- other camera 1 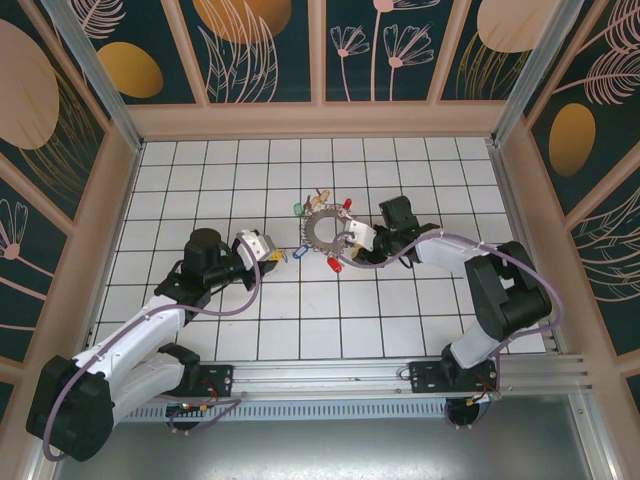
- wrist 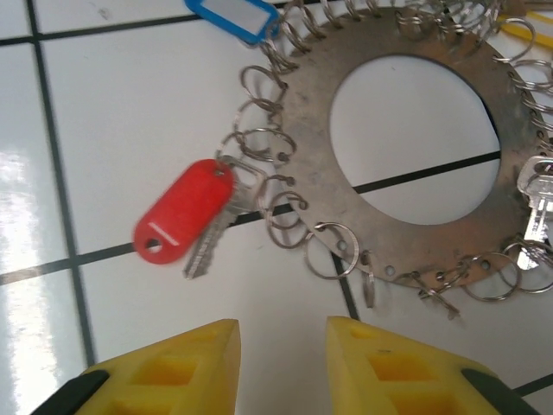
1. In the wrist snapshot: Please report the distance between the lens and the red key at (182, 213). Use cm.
about 13.3 cm
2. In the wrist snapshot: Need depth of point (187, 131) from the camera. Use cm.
about 14.7 cm
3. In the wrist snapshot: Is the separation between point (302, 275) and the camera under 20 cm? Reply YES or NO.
YES
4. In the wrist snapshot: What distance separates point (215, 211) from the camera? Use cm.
about 13.6 cm
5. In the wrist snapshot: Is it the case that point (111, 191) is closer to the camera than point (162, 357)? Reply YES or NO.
NO
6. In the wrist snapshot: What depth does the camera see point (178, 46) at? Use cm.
about 15.5 cm
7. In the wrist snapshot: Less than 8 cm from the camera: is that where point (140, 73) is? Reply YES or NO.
NO
